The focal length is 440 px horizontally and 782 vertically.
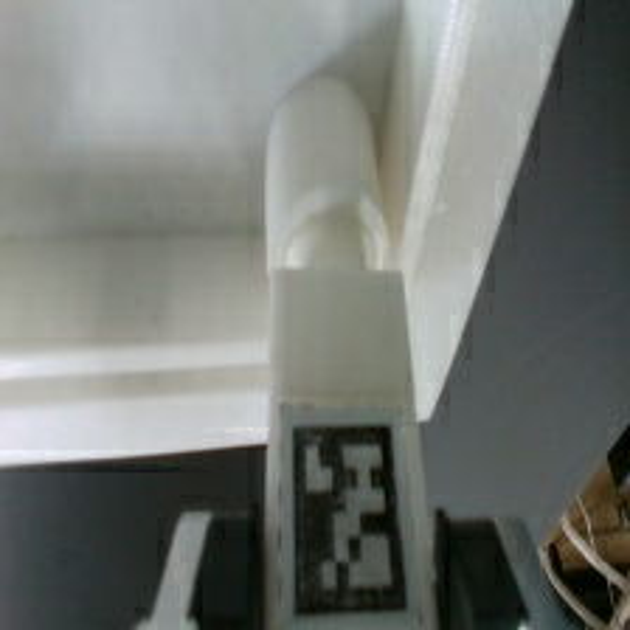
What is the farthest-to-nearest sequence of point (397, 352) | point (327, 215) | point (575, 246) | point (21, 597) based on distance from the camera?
point (21, 597), point (575, 246), point (327, 215), point (397, 352)

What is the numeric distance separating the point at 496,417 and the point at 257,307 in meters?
0.148

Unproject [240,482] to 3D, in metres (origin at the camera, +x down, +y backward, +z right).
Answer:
(0.051, -0.235, -0.042)

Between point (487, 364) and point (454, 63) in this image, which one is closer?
point (454, 63)

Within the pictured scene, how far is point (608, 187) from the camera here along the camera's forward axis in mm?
162

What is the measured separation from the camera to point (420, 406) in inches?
6.52

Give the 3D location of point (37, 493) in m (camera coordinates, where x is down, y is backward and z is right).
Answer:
(0.050, -0.217, -0.137)

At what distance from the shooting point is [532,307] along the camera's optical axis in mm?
191

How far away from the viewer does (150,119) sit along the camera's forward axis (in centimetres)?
12.7

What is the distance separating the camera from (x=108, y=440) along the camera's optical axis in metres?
0.144

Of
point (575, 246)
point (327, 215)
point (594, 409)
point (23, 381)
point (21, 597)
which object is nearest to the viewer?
point (327, 215)

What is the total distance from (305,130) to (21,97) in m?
0.076

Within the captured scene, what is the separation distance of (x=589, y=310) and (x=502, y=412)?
5.1 centimetres

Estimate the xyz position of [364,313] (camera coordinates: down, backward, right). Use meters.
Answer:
(0.000, -0.085, 0.009)

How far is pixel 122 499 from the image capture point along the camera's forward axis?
9.01 inches

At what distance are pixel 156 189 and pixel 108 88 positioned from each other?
23 mm

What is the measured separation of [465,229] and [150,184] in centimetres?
9.4

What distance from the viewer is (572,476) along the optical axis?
279 mm

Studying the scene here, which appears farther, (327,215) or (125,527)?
(125,527)

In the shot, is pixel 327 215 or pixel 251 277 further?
pixel 251 277

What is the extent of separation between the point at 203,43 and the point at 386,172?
5.6cm

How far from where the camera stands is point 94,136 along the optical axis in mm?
128

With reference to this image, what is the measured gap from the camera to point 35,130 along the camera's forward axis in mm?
125
